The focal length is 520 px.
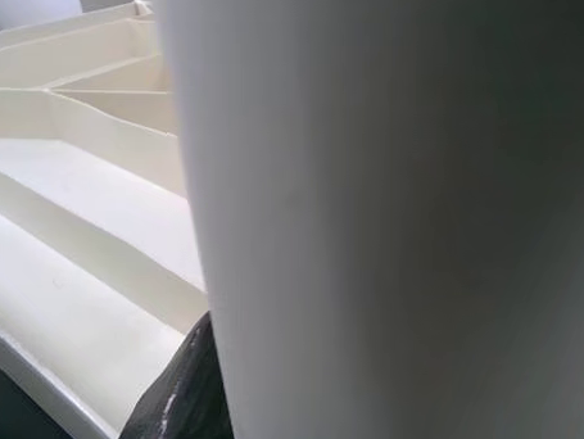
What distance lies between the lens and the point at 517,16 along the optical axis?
0.04 metres

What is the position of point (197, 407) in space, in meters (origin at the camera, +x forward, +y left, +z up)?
(0.060, 0.011, -0.022)

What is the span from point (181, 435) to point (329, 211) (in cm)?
3.0

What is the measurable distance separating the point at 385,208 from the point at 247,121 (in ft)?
0.05

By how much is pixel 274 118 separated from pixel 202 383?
0.110 ft

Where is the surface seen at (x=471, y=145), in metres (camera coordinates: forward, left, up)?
(0.043, -0.015, 0.006)

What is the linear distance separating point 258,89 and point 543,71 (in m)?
0.02

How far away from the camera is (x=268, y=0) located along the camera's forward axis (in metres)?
0.04

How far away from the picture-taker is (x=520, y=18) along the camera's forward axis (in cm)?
3.9

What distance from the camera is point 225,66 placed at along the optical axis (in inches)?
1.91

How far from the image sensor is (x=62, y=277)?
22.9 cm

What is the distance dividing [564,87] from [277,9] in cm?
2.4

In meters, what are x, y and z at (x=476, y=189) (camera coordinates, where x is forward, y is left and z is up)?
(0.045, -0.016, 0.003)

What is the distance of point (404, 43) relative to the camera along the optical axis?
0.135ft

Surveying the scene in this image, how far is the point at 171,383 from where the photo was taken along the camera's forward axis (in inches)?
2.53

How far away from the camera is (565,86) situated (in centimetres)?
4.1

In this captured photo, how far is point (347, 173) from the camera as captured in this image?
0.05 metres
